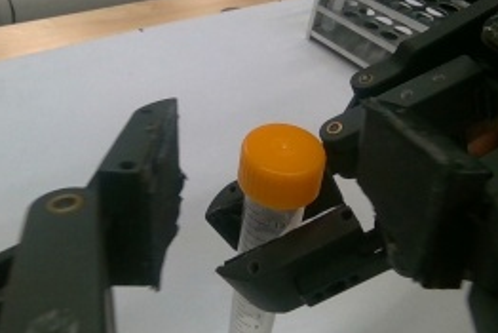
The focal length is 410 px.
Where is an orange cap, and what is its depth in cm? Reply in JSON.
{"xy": [282, 158], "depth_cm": 9.8}
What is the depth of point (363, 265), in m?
0.106
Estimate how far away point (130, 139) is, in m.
0.087
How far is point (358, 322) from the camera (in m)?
0.221
